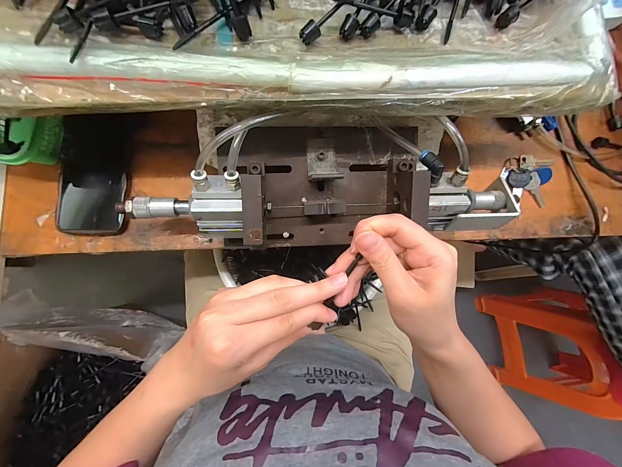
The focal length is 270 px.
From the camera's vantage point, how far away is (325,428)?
20.5 centimetres

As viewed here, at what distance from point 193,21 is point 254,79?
7.9cm

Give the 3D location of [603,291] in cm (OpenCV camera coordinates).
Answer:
(59.2, 11.6, 54.7)

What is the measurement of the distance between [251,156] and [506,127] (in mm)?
396

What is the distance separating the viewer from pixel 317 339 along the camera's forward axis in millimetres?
412

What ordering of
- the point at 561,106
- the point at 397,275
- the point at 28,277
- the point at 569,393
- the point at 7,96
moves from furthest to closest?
the point at 28,277 > the point at 569,393 > the point at 561,106 > the point at 7,96 > the point at 397,275

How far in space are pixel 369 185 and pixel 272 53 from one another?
180 mm

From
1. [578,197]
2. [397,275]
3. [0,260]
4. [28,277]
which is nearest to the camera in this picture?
[397,275]

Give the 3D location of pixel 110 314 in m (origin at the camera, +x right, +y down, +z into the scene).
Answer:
(-0.487, 0.197, 0.657)

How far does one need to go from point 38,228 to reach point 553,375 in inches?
63.87

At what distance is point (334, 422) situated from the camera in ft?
0.682

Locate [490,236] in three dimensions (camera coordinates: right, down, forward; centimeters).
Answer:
(26.4, 0.5, 39.7)

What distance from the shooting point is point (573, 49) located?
27.3 cm

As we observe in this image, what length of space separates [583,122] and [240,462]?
64.0 centimetres

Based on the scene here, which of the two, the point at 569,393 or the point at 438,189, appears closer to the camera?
the point at 438,189

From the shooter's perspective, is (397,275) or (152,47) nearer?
(397,275)

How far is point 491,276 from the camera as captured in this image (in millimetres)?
1104

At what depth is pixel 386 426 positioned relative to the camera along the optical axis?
20.9cm

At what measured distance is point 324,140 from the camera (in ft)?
1.079

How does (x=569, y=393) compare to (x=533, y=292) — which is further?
(x=533, y=292)

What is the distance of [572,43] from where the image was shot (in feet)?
0.904

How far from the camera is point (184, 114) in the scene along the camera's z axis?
380mm

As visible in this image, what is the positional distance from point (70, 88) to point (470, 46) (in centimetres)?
37.3
